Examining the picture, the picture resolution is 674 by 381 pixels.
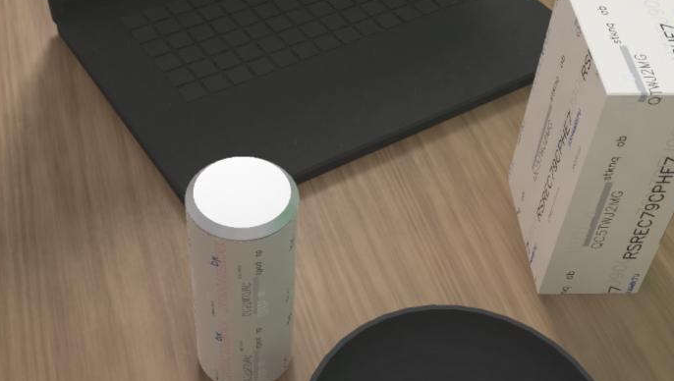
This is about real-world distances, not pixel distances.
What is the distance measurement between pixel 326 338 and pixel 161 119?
0.666 feet

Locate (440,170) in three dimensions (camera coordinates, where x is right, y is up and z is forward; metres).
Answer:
(0.071, 0.014, 0.646)

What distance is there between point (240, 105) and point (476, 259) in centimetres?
19.8

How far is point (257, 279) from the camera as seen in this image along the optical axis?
446mm

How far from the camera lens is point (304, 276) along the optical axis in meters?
0.58

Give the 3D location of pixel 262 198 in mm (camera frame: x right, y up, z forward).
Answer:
(-34, -4, 436)

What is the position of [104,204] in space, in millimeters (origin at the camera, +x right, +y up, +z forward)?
(-149, -9, 606)

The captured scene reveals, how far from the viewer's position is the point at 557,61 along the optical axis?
21.08 inches

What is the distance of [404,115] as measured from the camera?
66.4cm

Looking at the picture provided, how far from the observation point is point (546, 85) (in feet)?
1.82

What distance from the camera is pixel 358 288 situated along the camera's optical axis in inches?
22.52

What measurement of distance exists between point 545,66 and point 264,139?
0.19 metres

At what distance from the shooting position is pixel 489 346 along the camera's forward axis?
514 mm

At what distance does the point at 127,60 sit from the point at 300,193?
17.4cm

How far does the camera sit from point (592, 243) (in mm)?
543

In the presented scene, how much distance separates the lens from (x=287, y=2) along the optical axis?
0.75 meters

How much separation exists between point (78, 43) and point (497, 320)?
1.251ft
